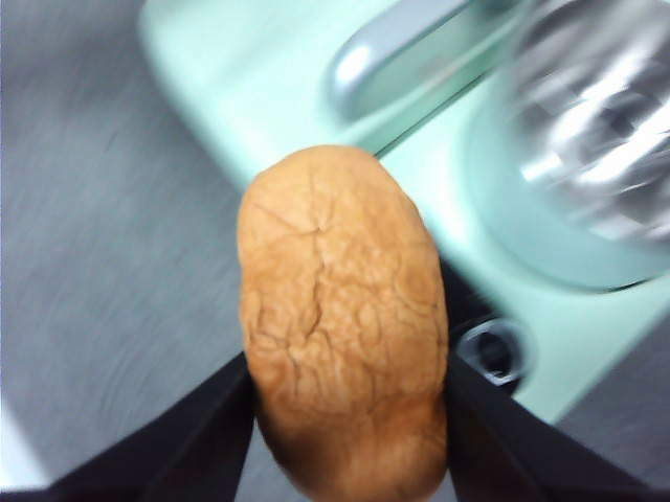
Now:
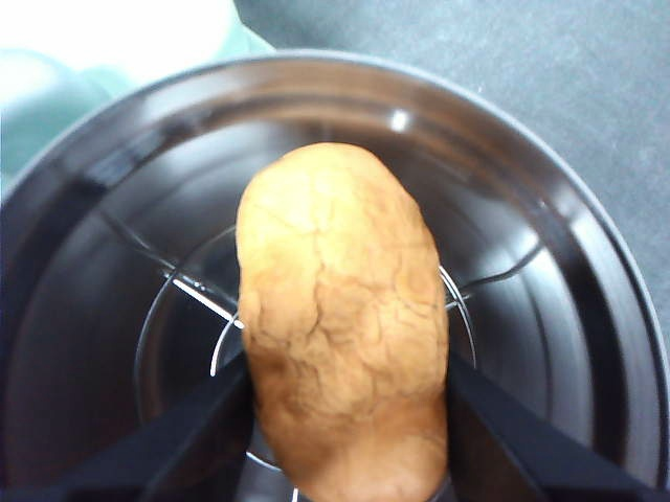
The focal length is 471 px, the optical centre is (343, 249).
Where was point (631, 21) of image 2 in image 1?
out of view
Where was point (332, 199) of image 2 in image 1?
moved
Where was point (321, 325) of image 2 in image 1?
moved
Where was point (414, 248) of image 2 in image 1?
moved
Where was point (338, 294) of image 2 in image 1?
moved
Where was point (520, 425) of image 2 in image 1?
on the gripper
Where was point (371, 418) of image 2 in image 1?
moved
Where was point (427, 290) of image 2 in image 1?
moved
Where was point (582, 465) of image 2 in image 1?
on the gripper
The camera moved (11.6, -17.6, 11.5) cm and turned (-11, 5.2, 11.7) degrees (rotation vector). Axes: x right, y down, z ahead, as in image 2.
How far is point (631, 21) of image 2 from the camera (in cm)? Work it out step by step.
Match in image 1: out of view, so can't triangulate
Estimated depth ≈ 26.3 cm
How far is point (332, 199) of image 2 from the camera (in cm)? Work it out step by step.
Match in image 1: it moved, so can't triangulate
Estimated depth ≈ 10.4 cm
